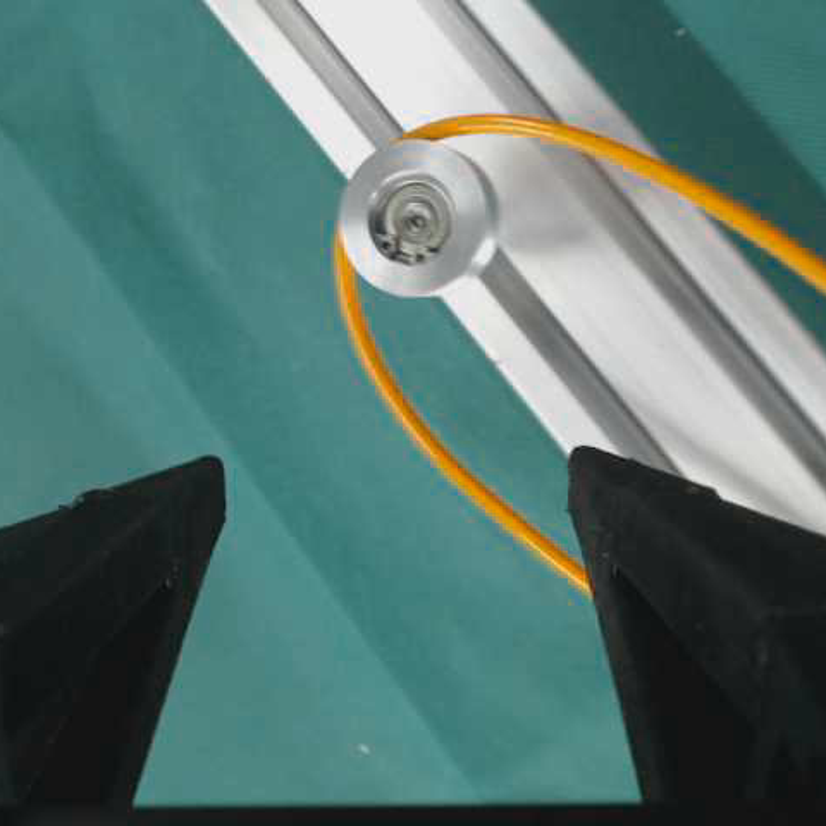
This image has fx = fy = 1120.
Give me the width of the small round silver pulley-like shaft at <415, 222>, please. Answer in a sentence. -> The span of the small round silver pulley-like shaft at <415, 222> from edge to edge is 3.2 cm.
